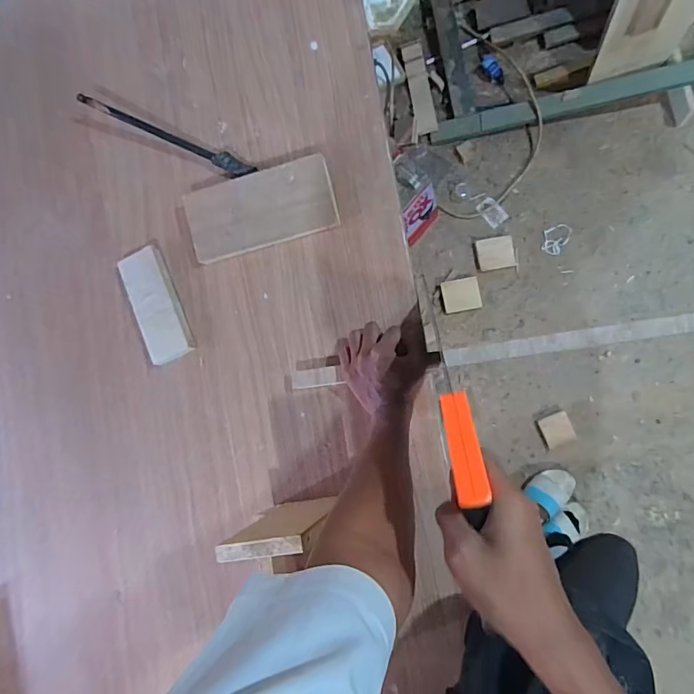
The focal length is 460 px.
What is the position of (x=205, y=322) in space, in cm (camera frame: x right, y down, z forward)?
(-19.2, -3.3, 69.5)

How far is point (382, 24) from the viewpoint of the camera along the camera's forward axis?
25.88 inches

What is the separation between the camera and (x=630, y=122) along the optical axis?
46.67 inches

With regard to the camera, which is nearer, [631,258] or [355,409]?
[355,409]

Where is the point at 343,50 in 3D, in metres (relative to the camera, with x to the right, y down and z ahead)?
(0.003, -0.413, 0.666)

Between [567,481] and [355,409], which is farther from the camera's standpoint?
[567,481]

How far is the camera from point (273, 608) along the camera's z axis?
0.869ft

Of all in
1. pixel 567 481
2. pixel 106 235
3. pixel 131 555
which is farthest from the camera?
pixel 567 481

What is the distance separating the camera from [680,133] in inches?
44.95

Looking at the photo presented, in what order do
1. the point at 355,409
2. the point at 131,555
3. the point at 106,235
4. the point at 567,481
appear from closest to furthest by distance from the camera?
the point at 355,409 → the point at 131,555 → the point at 106,235 → the point at 567,481

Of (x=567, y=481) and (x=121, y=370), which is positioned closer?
(x=121, y=370)

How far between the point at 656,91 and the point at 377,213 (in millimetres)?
1102

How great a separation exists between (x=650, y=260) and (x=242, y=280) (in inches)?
43.56

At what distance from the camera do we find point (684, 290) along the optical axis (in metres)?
1.121

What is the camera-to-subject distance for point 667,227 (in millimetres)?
1149

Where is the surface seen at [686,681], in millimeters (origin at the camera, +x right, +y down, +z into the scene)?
(888, 874, 1045)

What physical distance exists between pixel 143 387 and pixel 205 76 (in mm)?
463

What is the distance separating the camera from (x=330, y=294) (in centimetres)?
64.6

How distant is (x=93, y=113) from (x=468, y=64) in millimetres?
1031

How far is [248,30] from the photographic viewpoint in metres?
0.715

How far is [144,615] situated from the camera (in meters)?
0.680

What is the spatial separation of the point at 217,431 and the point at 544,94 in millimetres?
1252

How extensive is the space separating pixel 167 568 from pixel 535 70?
4.872ft
